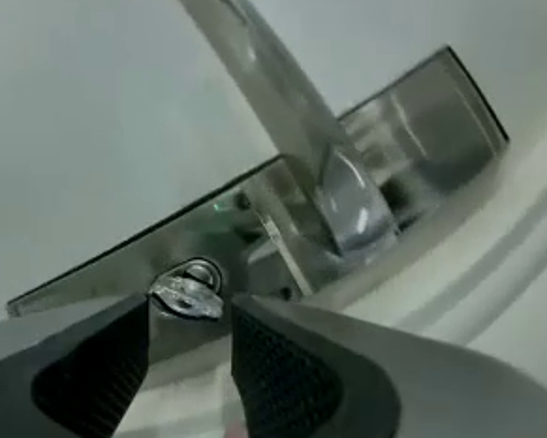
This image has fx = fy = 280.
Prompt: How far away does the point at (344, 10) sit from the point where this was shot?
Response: approximately 0.150 m

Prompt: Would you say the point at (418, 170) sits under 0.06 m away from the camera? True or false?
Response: false

